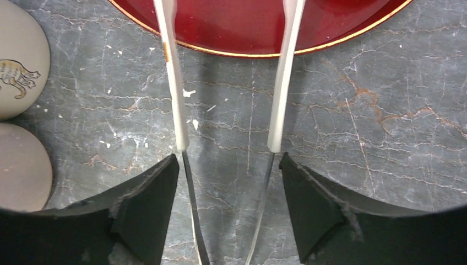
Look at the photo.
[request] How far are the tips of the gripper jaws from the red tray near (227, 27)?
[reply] 4.1 inches.
